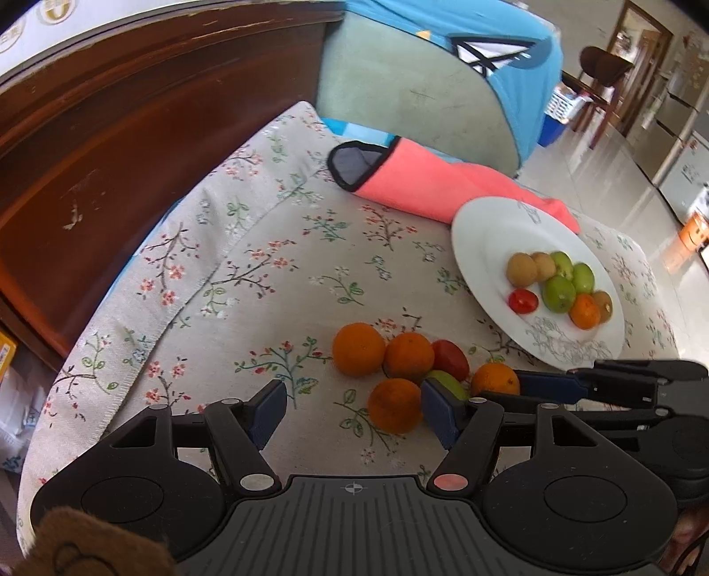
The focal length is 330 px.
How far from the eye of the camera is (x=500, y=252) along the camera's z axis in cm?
28.1

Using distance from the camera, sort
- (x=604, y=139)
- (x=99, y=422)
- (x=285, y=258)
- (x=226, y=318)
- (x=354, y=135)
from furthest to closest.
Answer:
(x=604, y=139)
(x=354, y=135)
(x=285, y=258)
(x=226, y=318)
(x=99, y=422)

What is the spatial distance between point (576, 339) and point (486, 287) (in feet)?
0.326

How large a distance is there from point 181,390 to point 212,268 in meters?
0.094

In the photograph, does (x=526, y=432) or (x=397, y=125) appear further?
(x=397, y=125)

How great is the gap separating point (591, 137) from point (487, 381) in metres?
2.751

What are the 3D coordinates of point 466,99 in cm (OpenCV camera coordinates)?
(14.6, -27.2, 35.4)

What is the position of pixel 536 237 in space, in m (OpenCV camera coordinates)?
(0.193, -0.073, 0.308)

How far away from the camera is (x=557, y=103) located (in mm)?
1196

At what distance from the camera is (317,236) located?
0.263m

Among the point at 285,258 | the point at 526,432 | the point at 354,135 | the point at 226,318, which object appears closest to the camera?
the point at 526,432

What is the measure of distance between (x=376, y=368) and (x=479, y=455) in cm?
12.4

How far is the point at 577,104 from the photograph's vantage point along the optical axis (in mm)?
1142

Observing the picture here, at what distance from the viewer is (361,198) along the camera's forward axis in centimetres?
30.5

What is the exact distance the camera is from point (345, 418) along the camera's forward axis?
18.3 centimetres

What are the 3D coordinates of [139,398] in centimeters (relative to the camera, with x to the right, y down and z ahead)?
(-13.3, 5.7, 16.7)

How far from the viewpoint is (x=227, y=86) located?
0.718ft

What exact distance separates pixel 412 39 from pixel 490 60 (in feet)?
0.335

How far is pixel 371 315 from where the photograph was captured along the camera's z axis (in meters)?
0.226

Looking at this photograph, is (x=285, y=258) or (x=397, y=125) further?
(x=397, y=125)

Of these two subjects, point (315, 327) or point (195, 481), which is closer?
point (195, 481)

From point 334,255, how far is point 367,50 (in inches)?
12.47

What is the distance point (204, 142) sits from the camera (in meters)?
0.230
